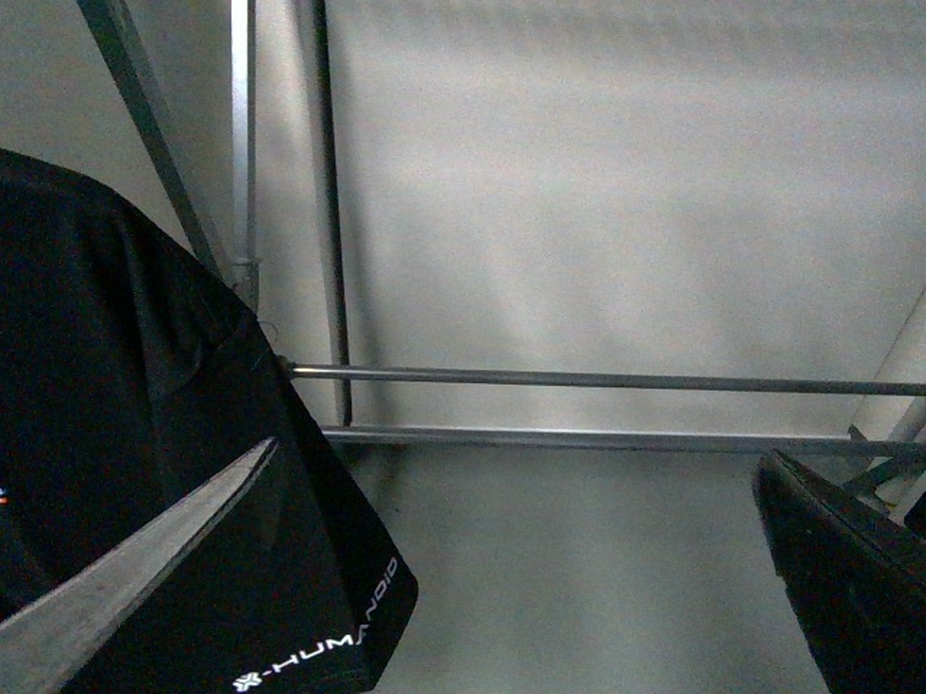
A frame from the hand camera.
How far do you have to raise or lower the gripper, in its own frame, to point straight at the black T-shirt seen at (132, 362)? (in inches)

3.0 inches down

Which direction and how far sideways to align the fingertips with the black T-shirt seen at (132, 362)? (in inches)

6.7 inches left

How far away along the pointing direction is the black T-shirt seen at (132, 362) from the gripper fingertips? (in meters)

around 0.162 meters

